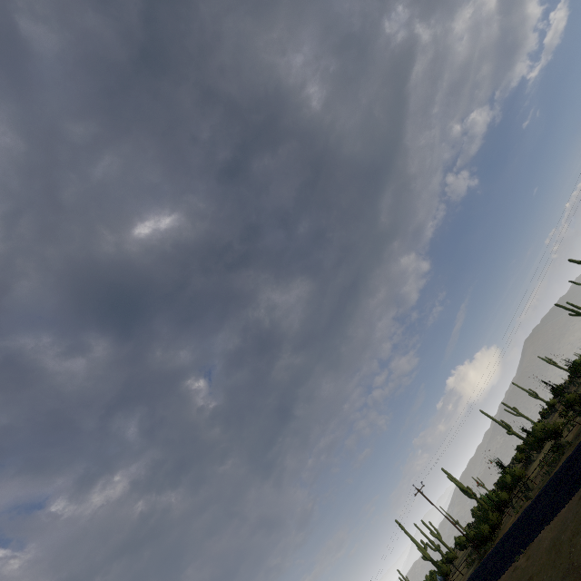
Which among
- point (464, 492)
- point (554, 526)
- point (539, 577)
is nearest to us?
point (539, 577)

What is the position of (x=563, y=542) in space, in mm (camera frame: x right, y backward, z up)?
(12831, -13664, -11849)

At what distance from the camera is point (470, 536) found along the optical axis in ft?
140

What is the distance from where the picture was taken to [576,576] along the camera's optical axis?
11016mm

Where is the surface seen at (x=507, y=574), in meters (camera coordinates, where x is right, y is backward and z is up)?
(13.85, -18.58, -18.14)

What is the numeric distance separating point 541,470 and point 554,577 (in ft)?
72.0

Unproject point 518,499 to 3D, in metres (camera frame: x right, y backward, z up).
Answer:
(24.09, -30.66, -22.08)

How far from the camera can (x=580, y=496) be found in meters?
15.1

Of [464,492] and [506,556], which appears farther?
[464,492]

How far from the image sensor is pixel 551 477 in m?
23.5

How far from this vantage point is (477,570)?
2858cm

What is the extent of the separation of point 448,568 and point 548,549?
47.6 metres

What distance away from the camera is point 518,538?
20969 millimetres

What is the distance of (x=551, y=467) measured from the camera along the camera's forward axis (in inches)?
992

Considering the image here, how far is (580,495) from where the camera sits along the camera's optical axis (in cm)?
1513

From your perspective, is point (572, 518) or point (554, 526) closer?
point (572, 518)

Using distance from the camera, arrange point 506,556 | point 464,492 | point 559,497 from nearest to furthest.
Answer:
point 559,497 < point 506,556 < point 464,492

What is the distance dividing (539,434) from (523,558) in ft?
91.9

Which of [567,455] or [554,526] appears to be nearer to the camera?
[554,526]

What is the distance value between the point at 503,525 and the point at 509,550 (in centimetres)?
1292

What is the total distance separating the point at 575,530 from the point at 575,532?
0.19m

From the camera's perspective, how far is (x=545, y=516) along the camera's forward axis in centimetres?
1817

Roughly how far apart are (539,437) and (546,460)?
11.8 meters
